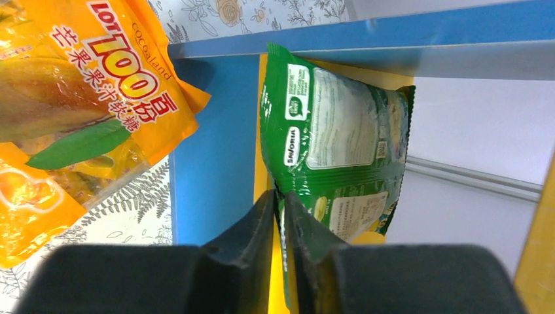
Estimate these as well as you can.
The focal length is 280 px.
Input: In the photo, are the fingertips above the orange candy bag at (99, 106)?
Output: no
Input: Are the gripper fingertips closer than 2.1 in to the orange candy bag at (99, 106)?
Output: no
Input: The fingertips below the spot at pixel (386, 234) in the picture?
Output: no
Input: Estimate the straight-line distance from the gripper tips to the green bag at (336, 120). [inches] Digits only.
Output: 2.1
